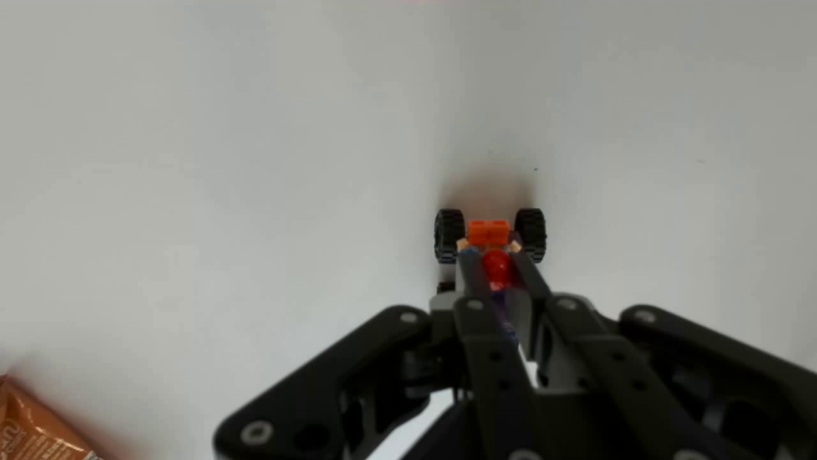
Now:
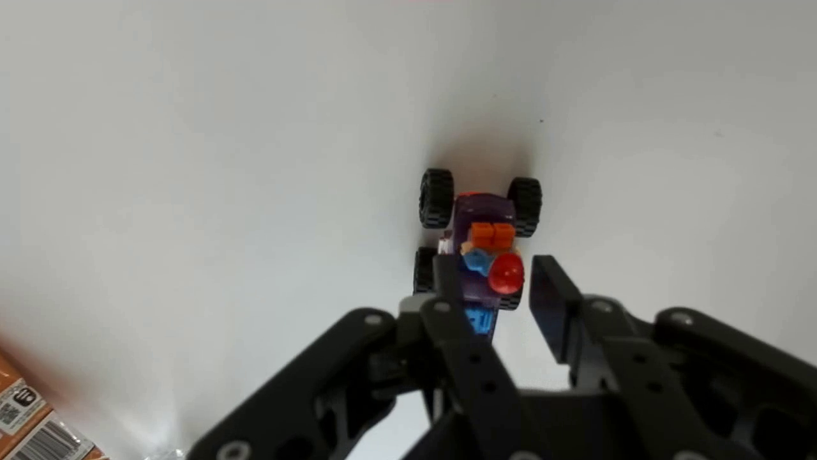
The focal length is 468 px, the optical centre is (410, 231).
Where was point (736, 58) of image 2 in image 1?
[705, 81]
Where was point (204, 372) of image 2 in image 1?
hidden
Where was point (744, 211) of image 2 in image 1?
[740, 215]
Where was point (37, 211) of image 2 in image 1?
[96, 296]
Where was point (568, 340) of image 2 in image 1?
on the gripper
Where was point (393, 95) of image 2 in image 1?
[400, 154]
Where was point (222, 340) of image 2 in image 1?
hidden
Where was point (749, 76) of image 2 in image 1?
[720, 95]
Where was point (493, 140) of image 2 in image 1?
[495, 182]
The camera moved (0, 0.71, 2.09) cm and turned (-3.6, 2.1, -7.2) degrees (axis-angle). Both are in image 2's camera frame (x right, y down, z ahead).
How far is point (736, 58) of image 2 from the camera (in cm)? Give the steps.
Same point in image 1: (705, 81)
Lens distortion: small
With the camera's turn undone = (705, 81) rotated by (3.6, -2.1, 7.2) degrees = (705, 89)
Parallax in x = 705 - 736 = -31 px
Pixels from centre = 705 - 410 = 295 px
Depth = (focal length · move right - pixels from centre · move ahead) / parallax = (468 · 0 - 295 · 2.09) / (-31) = (0 - 616.55) / (-31) = -616.55 / (-31) = 19.9 cm
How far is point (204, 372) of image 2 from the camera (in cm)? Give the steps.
Same point in image 1: hidden, so can't triangulate
Estimated depth ≈ 28.4 cm
